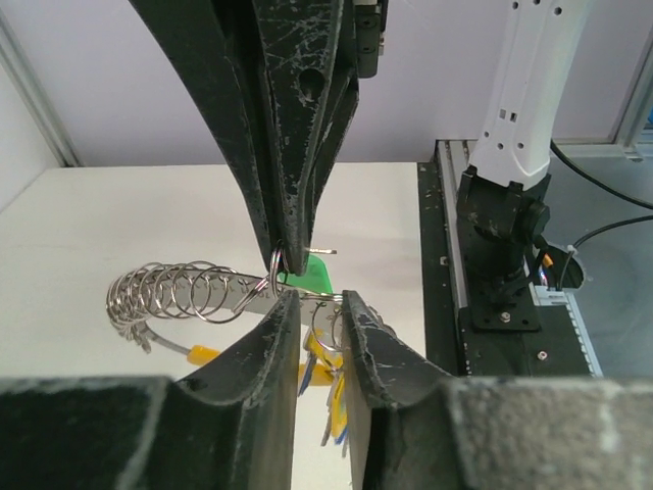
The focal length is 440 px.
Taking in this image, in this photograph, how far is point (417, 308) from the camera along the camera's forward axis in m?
0.512

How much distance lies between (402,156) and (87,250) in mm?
545

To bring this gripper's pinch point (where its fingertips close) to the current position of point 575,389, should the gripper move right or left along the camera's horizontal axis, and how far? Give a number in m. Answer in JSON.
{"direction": "right", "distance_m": 0.022}

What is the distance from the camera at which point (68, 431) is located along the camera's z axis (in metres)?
0.031

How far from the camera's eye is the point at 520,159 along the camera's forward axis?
40.0cm

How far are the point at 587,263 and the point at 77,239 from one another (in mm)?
715

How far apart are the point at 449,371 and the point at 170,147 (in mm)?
663

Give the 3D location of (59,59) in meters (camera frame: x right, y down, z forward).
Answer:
(-0.462, -0.320, 0.755)

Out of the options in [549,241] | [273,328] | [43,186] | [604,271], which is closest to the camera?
[273,328]

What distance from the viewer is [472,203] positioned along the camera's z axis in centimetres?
45.1

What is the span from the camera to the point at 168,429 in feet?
0.119

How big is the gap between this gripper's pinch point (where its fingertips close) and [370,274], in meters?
0.415

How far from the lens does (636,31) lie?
619 millimetres

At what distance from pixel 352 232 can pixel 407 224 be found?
7.9 centimetres

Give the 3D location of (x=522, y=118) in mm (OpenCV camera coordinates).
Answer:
(171, -110, 382)

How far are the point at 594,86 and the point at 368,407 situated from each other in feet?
2.558

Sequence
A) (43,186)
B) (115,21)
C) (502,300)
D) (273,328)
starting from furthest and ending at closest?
(43,186) → (115,21) → (502,300) → (273,328)

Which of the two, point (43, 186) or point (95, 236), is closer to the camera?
point (95, 236)

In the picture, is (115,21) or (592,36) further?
(115,21)

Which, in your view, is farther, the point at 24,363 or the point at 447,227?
the point at 447,227

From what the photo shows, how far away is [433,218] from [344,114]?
479 mm

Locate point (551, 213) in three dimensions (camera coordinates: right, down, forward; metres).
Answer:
(0.313, -0.043, 0.612)

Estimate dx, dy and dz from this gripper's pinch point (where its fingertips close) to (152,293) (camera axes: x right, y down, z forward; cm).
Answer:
(-6.9, 0.1, 3.0)

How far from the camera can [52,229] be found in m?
0.696

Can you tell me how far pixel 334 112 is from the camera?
163mm

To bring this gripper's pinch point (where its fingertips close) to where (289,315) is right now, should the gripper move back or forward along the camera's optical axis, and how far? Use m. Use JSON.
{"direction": "back", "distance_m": 0.030}

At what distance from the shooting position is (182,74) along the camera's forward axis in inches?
4.78
